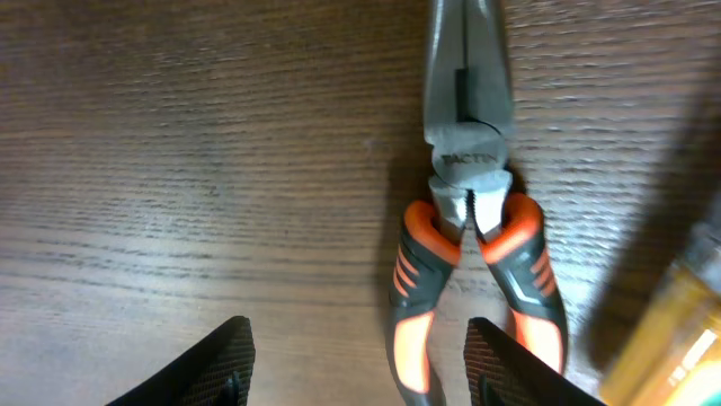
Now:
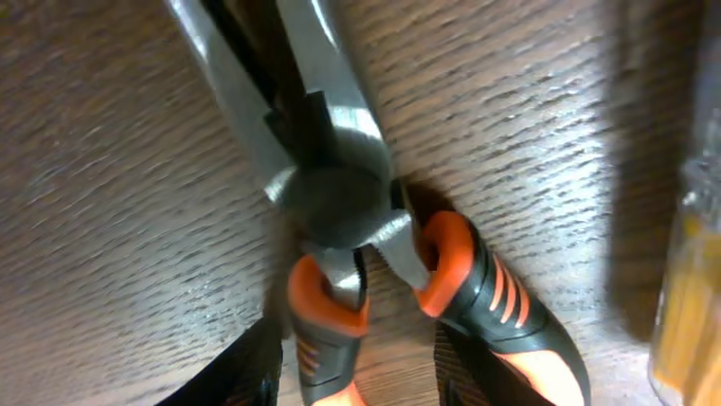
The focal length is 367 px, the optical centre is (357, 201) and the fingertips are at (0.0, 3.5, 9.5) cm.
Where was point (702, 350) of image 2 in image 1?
[638, 384]
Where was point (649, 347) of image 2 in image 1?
[600, 375]
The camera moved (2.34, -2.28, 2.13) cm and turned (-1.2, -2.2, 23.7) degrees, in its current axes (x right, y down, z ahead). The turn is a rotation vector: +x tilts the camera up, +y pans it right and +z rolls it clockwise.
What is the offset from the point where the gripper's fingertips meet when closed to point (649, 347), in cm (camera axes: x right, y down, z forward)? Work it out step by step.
Match in image 1: (600, 375)
Lens distortion: small
Corrected for the turn = (600, 375) rotated by (1.2, 2.2, -23.7) degrees = (668, 254)
Shift in y = 254 - 347 = -93 px
Pixels from centre = 254 - 201 = 53 px
Depth = (focal length · move down - pixels from centre · move ahead) / shift = (367 · (-2.28) - 53 · 2.13) / (-93) = (-836.76 - 112.89) / (-93) = -949.65 / (-93) = 10.2 cm
Right of the camera = (x - centre x) · depth / focal length = (649 - 357) · 10.2 / 367 = 8.1 cm
Down from the camera = (y - centre y) · depth / focal length = (347 - 201) · 10.2 / 367 = 4.1 cm
Offset = (right, down, depth) - fingertips = (8.1, 4.1, 10.2) - (0.0, 3.5, 9.5) = (8.1, 0.6, 0.7) cm
Would the fingertips close on that exact spot? no
